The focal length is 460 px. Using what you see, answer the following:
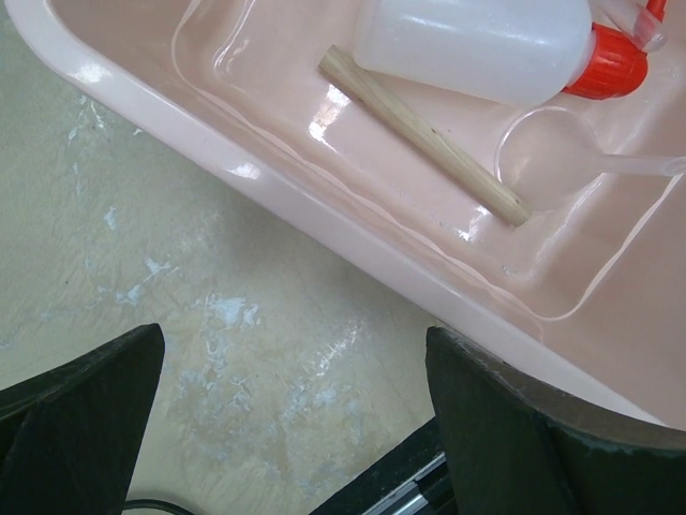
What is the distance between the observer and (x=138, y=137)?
0.851ft

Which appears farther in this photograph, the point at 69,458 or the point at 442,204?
the point at 442,204

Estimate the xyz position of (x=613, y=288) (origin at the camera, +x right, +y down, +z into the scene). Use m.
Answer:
(0.145, 0.016, 0.256)

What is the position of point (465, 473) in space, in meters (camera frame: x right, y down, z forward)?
(0.029, 0.051, 0.111)

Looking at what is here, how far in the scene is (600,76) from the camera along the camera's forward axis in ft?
0.780

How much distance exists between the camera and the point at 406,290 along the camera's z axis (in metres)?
0.143

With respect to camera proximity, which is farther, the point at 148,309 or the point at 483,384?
the point at 148,309

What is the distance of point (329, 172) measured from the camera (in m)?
0.270

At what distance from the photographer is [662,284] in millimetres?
232

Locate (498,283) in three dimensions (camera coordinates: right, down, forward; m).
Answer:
(0.099, 0.017, 0.301)

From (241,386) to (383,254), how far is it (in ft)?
0.649

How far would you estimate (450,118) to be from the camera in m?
0.274

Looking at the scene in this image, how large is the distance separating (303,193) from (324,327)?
17.6 cm

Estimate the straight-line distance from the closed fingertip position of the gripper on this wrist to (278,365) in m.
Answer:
0.160

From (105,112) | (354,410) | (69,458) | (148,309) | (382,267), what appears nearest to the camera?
(69,458)

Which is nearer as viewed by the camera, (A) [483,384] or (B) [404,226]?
(A) [483,384]

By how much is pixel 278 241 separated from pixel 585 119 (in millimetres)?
198

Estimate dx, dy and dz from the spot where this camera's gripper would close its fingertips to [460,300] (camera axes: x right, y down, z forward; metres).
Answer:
(0.052, -0.012, -0.002)

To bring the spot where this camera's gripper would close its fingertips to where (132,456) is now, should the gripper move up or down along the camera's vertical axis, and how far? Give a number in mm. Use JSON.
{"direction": "down", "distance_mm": 28}

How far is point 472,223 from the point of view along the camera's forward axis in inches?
11.35

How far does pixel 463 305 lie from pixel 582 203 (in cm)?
19.2

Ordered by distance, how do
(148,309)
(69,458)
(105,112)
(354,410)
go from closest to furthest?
(69,458) → (105,112) → (148,309) → (354,410)

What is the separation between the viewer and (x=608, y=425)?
0.075m

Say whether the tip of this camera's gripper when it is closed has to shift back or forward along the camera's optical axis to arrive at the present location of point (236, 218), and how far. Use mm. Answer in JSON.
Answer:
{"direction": "forward", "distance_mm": 128}

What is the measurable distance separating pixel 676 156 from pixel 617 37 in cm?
7.5

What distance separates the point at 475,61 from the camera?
0.224 meters

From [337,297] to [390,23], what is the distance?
0.157m
